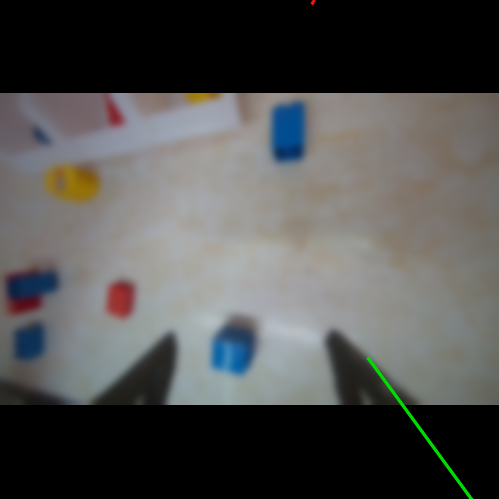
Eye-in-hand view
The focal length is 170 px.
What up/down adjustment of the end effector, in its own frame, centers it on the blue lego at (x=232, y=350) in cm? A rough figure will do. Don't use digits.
Down ten centimetres.
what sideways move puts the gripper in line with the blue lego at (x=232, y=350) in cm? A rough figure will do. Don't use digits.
Left two centimetres.
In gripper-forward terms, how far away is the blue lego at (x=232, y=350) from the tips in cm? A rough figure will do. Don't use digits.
Six centimetres.
